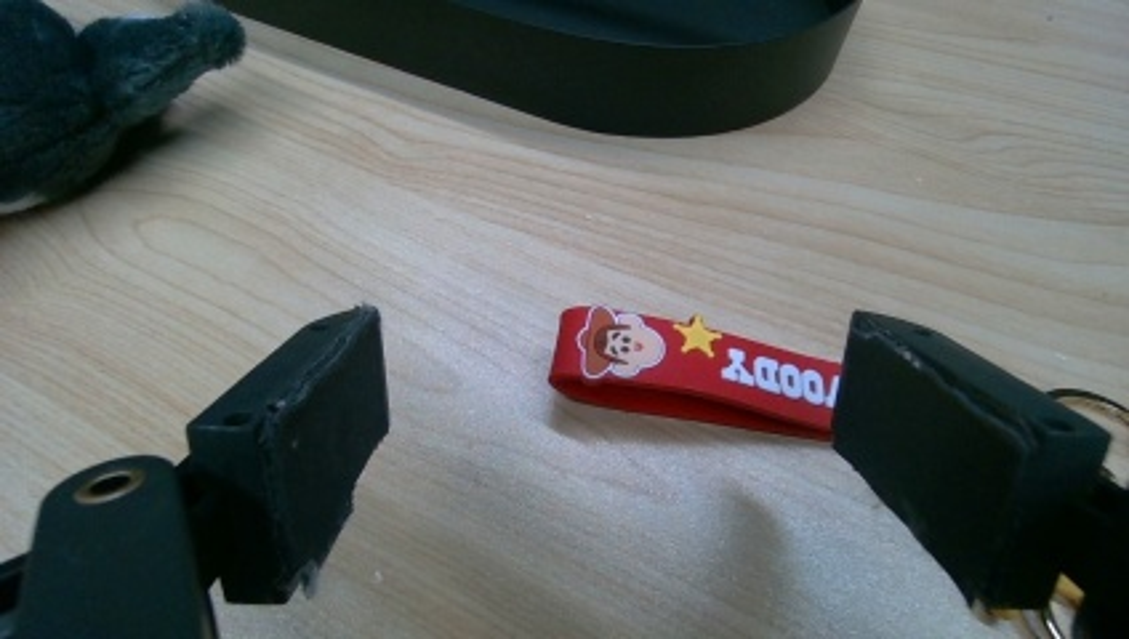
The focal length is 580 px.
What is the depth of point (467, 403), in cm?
12.6
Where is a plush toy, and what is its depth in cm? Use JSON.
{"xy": [91, 81], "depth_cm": 14.5}
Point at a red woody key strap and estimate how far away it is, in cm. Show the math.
Location: (637, 363)
Edge pixels: (687, 419), (702, 322)
Size in the image = √((702 − 687)² + (419 − 322)²) = 98 px
Physical size ≈ 2.1 cm
Depth = focal length × physical size ÷ size in the image = 580 × 2.1 ÷ 98 = 12.4 cm
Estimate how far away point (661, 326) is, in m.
0.12
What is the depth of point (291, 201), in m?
0.16
